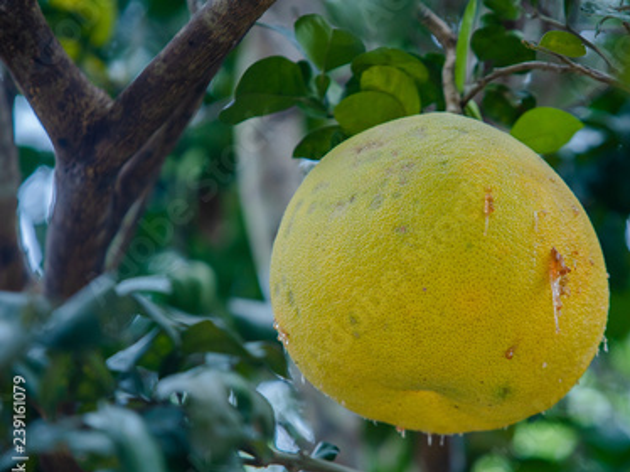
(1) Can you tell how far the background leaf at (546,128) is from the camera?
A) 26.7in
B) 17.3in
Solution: A)
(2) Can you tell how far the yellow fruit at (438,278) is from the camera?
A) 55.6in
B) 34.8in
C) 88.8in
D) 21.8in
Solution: D)
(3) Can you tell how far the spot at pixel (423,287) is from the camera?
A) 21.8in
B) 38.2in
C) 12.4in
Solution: A)
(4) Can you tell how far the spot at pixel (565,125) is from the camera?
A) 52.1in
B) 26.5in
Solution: B)
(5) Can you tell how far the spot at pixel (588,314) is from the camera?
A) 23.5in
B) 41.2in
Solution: A)
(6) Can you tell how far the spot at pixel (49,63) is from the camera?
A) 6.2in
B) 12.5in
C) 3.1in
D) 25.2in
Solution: D)
